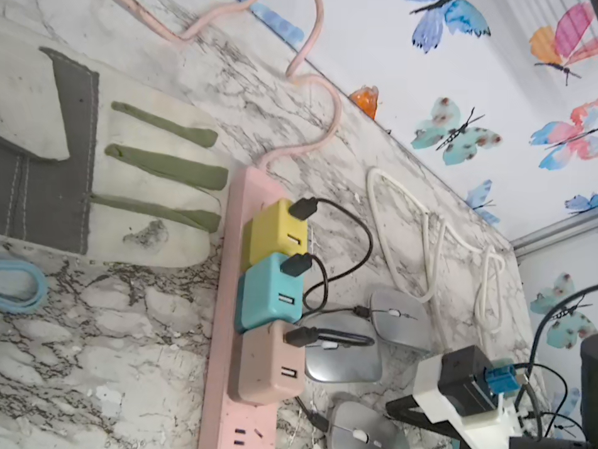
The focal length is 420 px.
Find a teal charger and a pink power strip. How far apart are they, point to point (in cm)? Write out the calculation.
Teal charger: pixel (271, 293), depth ≈ 25.7 cm
Pink power strip: pixel (238, 434), depth ≈ 26.3 cm
Offset across the image ≈ 8.5 cm
Depth offset = 26.3 - 25.7 = 0.6 cm
Straight-line distance = √(offset across the image² + depth offset²) = √(8.5² + 0.6²) = 8.5 cm
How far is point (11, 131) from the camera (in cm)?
24.0
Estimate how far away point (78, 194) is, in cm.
25.9
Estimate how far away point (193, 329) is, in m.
0.294
